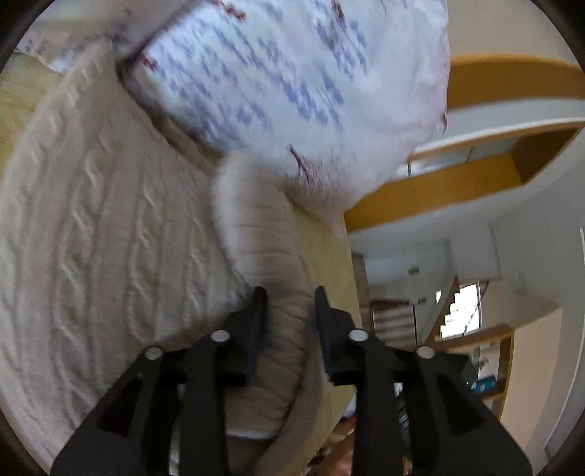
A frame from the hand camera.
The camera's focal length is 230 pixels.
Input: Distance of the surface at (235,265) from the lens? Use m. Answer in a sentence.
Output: Looking through the camera, the surface at (235,265) is about 0.13 m away.
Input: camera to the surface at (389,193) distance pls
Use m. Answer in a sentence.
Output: The estimated depth of the surface at (389,193) from the camera is 1.50 m.
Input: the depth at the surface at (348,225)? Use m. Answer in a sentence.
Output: The depth of the surface at (348,225) is 1.63 m.
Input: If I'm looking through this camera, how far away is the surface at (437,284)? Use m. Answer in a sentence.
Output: From the viewpoint of this photo, the surface at (437,284) is 3.67 m away.
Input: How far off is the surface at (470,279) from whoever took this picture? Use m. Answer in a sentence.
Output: The estimated depth of the surface at (470,279) from the camera is 3.30 m.
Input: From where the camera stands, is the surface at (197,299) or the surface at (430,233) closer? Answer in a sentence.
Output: Between the surface at (197,299) and the surface at (430,233), the one that comes first in depth is the surface at (197,299).
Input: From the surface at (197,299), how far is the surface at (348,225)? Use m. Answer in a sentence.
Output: The surface at (348,225) lies at a distance from the surface at (197,299) of about 1.60 m.
